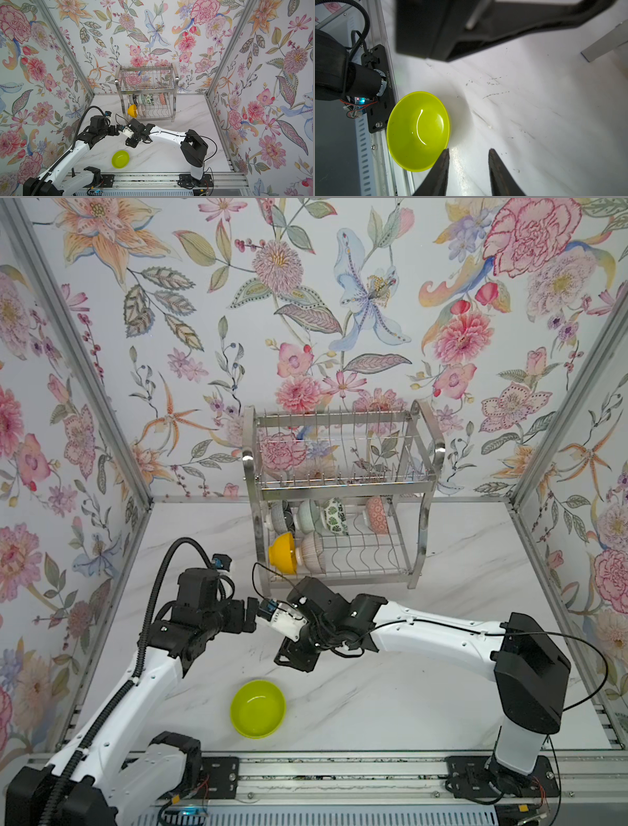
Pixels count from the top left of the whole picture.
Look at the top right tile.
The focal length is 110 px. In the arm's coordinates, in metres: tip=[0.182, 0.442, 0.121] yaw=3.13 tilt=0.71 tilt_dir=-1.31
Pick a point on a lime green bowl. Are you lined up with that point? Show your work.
Lime green bowl: at (418, 130)
Where the gripper would land if it went straight down: (479, 135)
Gap right in the image ≈ -0.121 m
Gap up in the image ≈ 0.006 m
Image right, in the arm's axes = (cos(yaw), sin(yaw)) = (cos(3.13), sin(3.13)) = (-1.000, 0.012)
Image up, in the arm's axes = (-sin(yaw), cos(yaw)) = (-0.012, -1.000)
Move = gap right × image right + gap up × image up = -0.121 × (-1.000, 0.012) + 0.006 × (-0.012, -1.000) = (0.121, -0.007) m
Goal = tip + move = (0.182, 0.442) + (0.121, -0.007) = (0.303, 0.435) m
Distance to move = √(0.121² + (-0.007)²) = 0.121 m
Lined up (within 0.02 m)? 0.121 ≥ 0.02, so no
